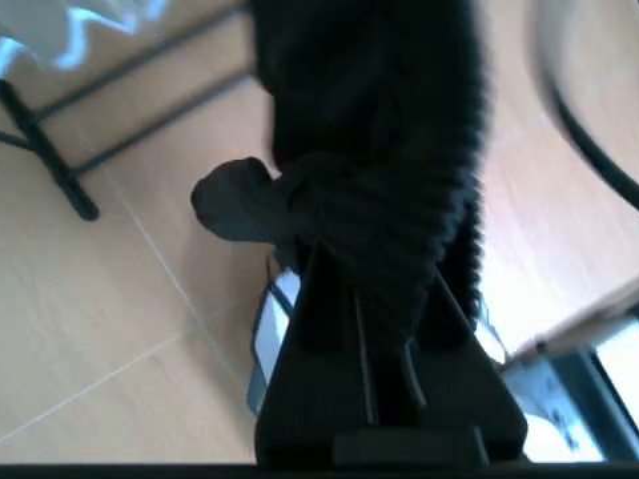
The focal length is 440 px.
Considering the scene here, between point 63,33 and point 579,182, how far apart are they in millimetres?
1499

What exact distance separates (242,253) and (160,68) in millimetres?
538

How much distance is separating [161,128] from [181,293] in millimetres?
448

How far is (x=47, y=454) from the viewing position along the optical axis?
1.182 meters

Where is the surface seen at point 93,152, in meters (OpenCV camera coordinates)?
(-0.590, -0.228, 1.153)

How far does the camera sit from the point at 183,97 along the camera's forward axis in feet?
3.861

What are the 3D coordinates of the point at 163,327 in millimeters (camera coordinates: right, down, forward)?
(-428, 242, 1205)

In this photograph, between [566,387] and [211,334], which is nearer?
[566,387]

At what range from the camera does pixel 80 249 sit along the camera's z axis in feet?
3.824

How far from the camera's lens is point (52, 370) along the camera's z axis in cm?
117.4

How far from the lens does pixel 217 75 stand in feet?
3.894

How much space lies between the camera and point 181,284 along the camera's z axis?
47.44 inches

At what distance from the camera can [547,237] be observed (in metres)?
1.340

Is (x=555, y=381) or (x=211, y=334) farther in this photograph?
(x=211, y=334)

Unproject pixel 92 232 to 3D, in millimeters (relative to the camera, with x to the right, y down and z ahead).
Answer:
(-600, -20, 1167)

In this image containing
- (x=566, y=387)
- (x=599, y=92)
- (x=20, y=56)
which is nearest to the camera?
(x=566, y=387)

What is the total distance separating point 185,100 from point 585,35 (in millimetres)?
1230

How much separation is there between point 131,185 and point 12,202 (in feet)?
0.974

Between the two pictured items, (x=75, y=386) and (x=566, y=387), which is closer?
(x=566, y=387)

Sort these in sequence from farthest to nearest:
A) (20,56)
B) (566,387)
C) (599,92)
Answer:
1. (599,92)
2. (20,56)
3. (566,387)

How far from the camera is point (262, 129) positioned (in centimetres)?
120.8

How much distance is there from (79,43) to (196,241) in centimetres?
58.9

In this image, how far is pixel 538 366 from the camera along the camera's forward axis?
1.309 feet
